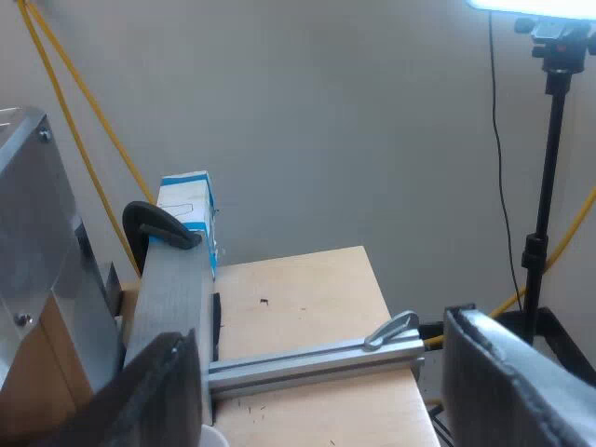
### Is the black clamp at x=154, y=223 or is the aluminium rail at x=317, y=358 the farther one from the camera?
the black clamp

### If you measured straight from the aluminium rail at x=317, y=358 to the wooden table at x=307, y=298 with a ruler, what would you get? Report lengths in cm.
15.4 cm

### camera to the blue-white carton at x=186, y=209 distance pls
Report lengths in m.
0.875 m

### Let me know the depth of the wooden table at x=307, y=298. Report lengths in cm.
77.1 cm

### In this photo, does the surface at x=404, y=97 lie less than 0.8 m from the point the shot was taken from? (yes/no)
no

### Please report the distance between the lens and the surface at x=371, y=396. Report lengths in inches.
24.2 in

